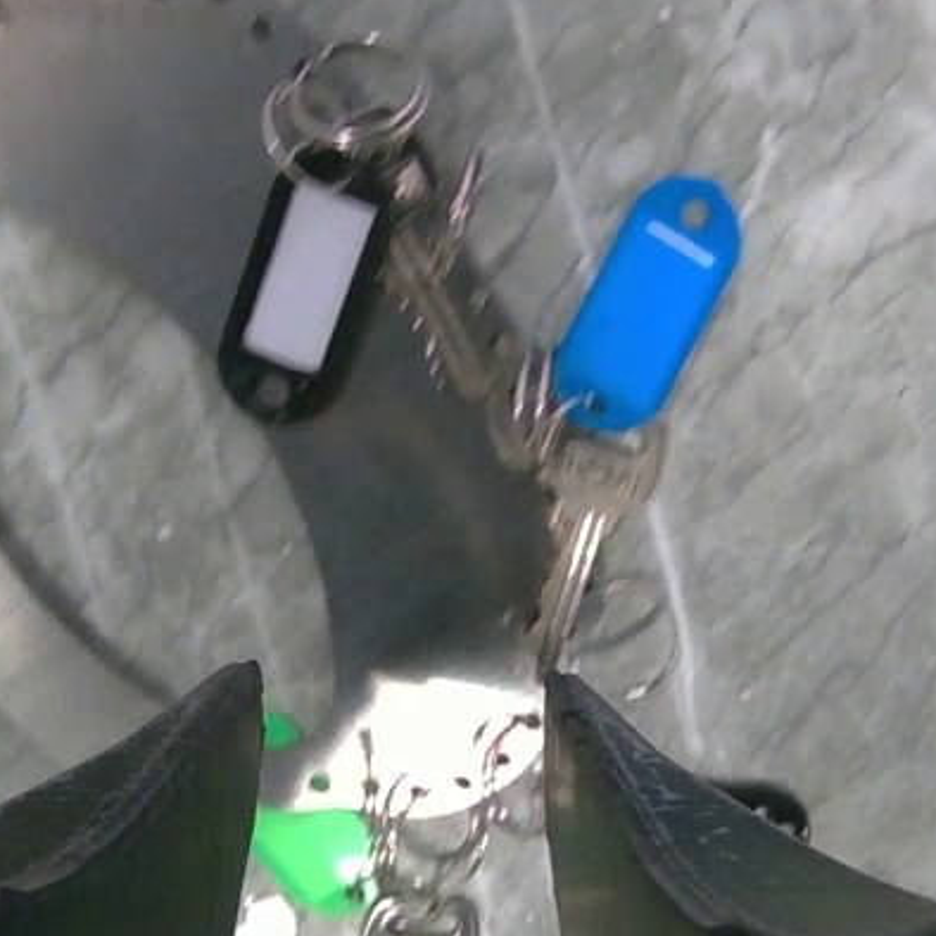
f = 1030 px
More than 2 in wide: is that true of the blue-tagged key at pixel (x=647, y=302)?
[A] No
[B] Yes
A

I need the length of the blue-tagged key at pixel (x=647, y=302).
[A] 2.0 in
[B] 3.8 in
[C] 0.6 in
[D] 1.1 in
A

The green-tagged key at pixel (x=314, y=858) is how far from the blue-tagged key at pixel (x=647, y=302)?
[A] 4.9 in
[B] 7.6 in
A

